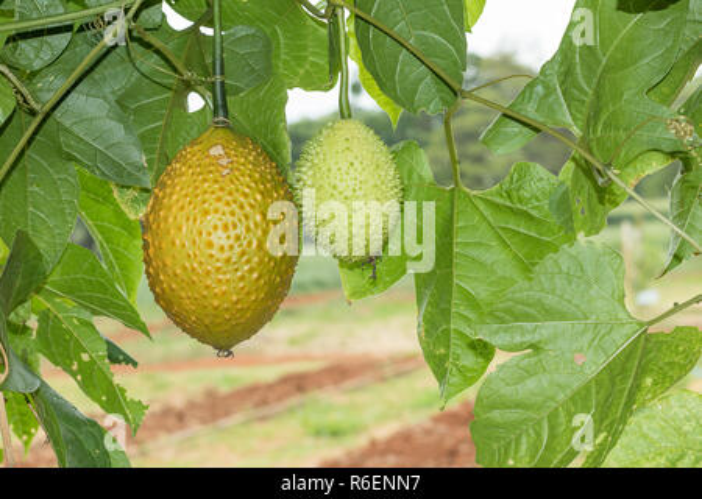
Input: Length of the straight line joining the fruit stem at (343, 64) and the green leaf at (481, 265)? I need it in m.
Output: 0.171 m
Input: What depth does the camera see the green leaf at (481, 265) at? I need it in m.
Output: 0.764 m
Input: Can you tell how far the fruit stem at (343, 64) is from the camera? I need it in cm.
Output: 67.5 cm
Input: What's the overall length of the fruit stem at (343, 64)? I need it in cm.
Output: 6.6 cm
